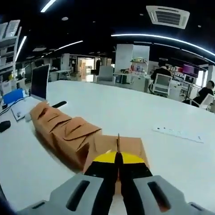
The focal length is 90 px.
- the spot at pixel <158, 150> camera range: 0.255 m
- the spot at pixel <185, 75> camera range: 2.088 m
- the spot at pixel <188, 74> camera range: 1.908 m
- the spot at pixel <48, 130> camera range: 0.210 m
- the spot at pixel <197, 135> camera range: 0.287 m
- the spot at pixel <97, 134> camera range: 0.222 m
